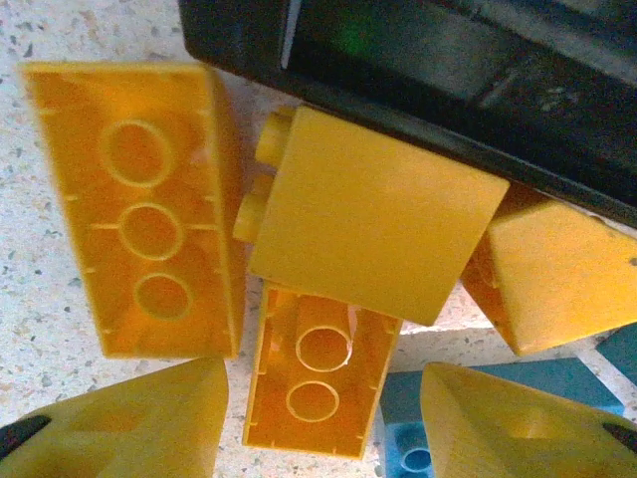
Query: Which is further off, the yellow brick located at (317, 398) or the black bin located at (239, 40)?
Result: yellow brick
Query: Where along the depth axis is the spot at pixel (109, 160), counting from the camera in centimeters? Just the number.
Result: 7.4
Query: Please identify which of the spot at pixel (68, 243) and the spot at pixel (173, 446) is nearest the camera.
Result: spot at pixel (173, 446)
Query: Who's farther from the camera here, the spot at pixel (582, 257) or the spot at pixel (485, 312)?
Result: spot at pixel (485, 312)
